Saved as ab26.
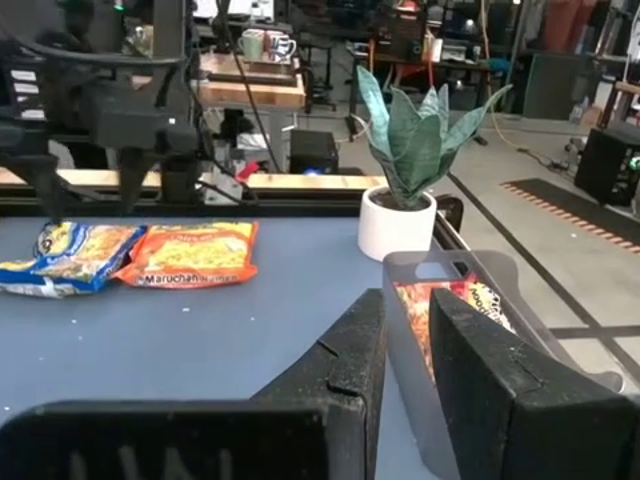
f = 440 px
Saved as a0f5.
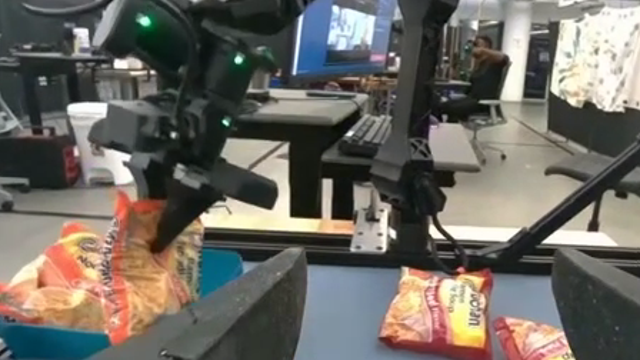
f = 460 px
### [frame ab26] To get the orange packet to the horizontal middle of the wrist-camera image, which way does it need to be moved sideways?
right

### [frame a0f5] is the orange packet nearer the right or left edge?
right

